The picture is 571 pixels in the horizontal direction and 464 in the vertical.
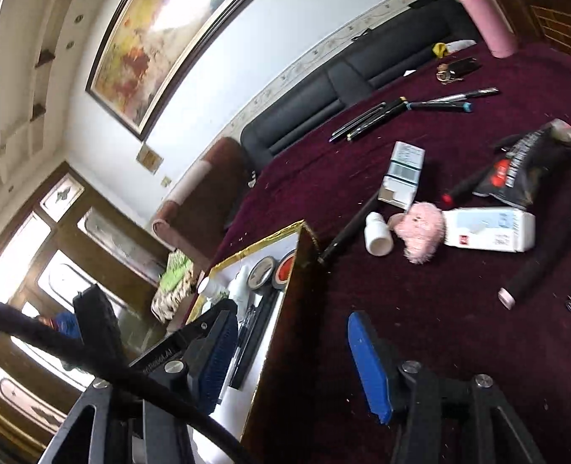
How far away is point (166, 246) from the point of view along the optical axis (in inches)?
124.16

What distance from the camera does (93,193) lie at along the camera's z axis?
103.48 inches

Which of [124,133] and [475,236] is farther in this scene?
[124,133]

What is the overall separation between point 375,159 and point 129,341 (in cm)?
306.8

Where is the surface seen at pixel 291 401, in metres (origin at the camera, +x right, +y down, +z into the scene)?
(0.005, 0.154, 0.201)

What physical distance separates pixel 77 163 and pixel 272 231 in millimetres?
3562

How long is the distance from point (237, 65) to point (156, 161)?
51.61 inches

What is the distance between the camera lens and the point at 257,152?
5.636ft

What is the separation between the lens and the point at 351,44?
3.955 feet

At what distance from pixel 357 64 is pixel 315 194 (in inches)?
46.48

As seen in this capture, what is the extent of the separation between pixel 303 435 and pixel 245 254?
28.7 cm

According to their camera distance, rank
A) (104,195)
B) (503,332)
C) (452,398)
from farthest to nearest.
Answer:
(104,195) → (503,332) → (452,398)

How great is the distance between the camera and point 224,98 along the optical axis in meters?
1.74

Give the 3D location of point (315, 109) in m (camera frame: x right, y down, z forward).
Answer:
(0.173, -0.733, 1.417)

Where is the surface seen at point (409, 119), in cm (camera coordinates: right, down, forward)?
(21.1, -19.7, 37.9)

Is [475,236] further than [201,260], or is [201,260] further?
[201,260]

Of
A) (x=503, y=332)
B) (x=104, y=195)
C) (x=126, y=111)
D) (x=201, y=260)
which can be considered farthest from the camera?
(x=104, y=195)

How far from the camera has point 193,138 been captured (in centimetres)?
205.6

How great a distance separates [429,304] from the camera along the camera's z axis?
17.3cm

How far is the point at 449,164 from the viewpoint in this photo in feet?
0.82

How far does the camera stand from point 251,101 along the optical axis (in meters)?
1.72

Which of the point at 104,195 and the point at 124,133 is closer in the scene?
the point at 124,133

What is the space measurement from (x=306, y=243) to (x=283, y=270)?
0.167 ft
